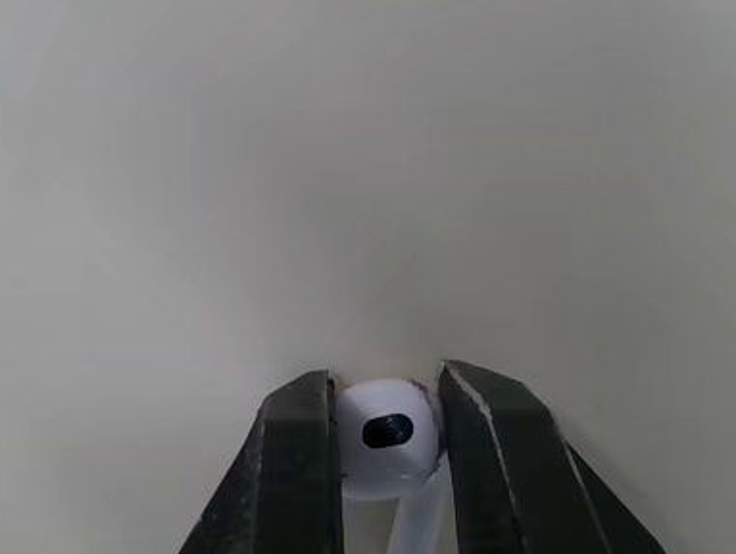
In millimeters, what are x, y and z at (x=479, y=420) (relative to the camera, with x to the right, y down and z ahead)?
(12, 16, 82)

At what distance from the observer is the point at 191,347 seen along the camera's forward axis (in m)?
0.10

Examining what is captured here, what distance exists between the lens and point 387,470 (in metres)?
0.10

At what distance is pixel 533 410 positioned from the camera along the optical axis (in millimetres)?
81

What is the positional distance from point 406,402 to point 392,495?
1.2 cm

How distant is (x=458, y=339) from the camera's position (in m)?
0.10

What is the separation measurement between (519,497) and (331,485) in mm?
18

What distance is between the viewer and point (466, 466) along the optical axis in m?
0.09

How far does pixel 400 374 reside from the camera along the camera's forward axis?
10.3 cm

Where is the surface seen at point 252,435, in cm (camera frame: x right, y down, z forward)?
(-1.2, 1.7, 7.8)

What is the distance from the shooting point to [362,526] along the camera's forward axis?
0.10m

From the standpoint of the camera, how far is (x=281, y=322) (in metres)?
0.10

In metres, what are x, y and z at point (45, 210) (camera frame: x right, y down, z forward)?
(-0.044, -0.009, 0.100)

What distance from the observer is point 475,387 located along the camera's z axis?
8.9cm
